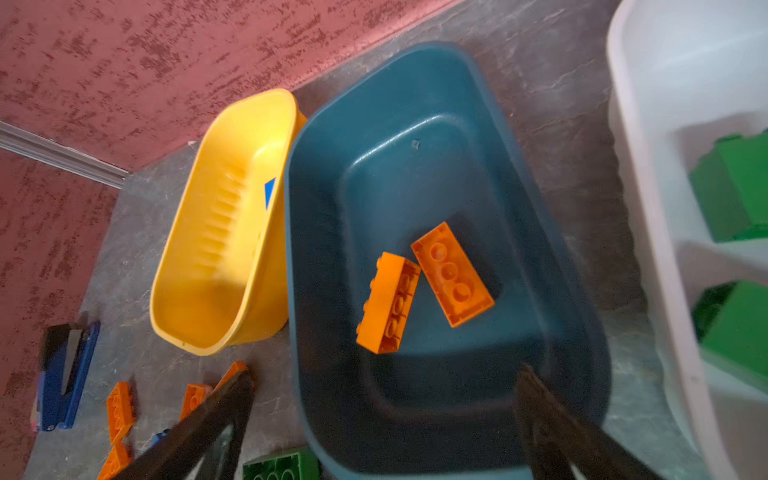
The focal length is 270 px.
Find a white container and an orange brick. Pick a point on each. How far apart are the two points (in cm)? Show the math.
White container: pixel (686, 49), depth ≈ 15.9 cm
Orange brick: pixel (457, 285), depth ≈ 18.4 cm
Offset across the image ≈ 18.7 cm
Depth offset = 18.4 - 15.9 = 2.5 cm
Straight-line distance = sqrt(offset across the image^2 + depth offset^2) = sqrt(18.7^2 + 2.5^2) = 18.9 cm
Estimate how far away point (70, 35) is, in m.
0.348
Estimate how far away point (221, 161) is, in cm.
34.3
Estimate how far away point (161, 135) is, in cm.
53.7
